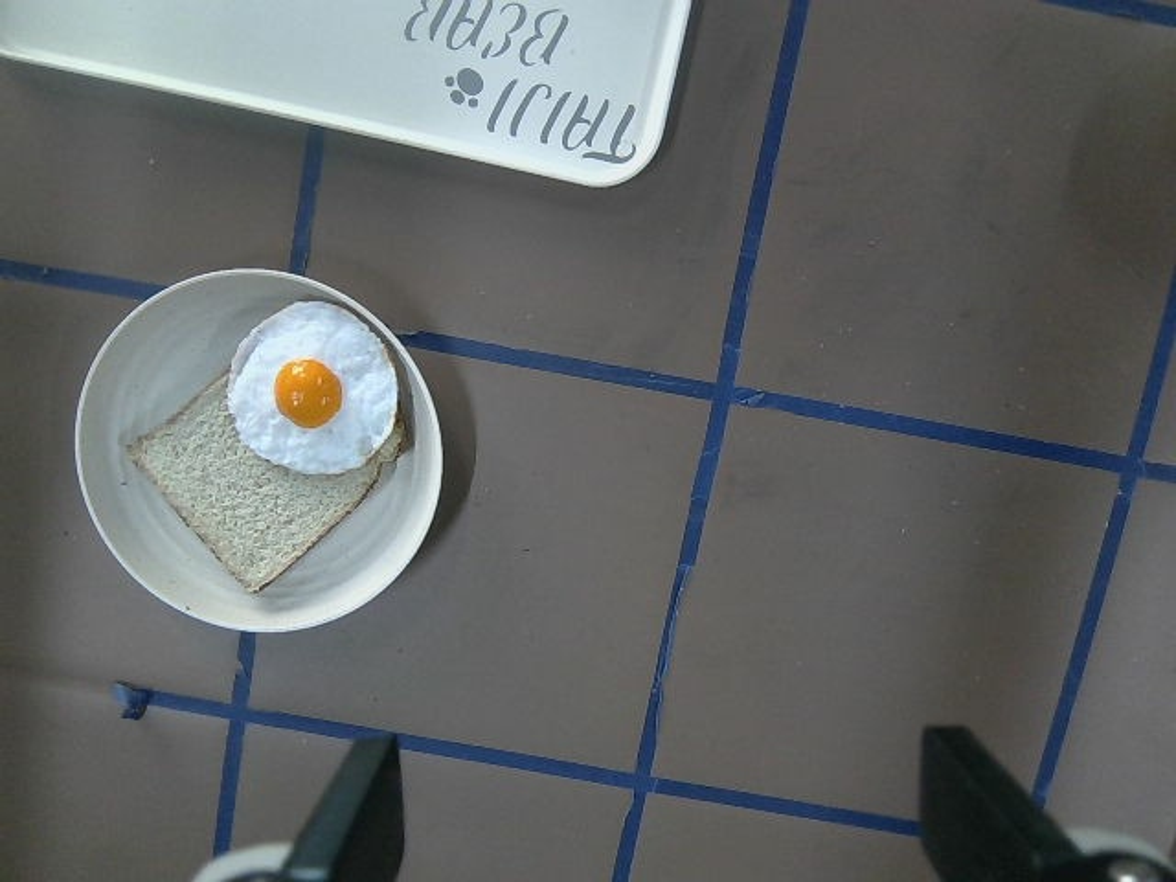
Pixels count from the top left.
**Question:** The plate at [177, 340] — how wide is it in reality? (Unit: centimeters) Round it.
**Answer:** 20 cm

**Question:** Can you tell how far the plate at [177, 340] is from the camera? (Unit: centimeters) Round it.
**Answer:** 47 cm

